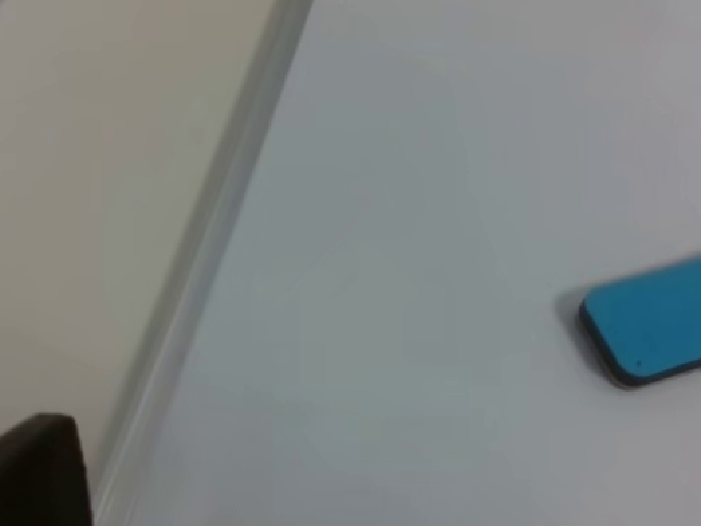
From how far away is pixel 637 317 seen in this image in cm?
38.9

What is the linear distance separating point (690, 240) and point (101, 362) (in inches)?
11.97

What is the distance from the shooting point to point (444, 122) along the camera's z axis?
1.540 feet

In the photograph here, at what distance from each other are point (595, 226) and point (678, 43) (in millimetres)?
145

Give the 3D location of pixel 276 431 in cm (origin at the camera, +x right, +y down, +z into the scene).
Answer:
(-3.4, 7.7, 37.1)

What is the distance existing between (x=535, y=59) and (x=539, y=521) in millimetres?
274

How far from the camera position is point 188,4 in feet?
1.770

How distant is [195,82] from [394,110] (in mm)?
126

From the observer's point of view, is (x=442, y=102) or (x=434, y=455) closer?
(x=434, y=455)

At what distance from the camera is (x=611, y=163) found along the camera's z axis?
0.452 metres

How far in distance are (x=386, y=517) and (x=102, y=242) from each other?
0.695ft

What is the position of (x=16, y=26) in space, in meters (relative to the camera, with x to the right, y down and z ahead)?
(-0.215, -0.153, 0.536)

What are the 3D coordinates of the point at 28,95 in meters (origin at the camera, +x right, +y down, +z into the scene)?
(-0.195, -0.101, 0.502)

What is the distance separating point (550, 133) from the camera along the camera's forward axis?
1.519ft

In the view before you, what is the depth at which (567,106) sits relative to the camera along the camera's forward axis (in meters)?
0.472

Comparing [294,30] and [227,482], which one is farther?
[294,30]

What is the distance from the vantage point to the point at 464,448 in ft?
1.207

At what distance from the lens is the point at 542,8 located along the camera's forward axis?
0.512 meters

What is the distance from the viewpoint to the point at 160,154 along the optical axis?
47.5cm

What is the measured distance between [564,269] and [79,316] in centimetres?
24.7
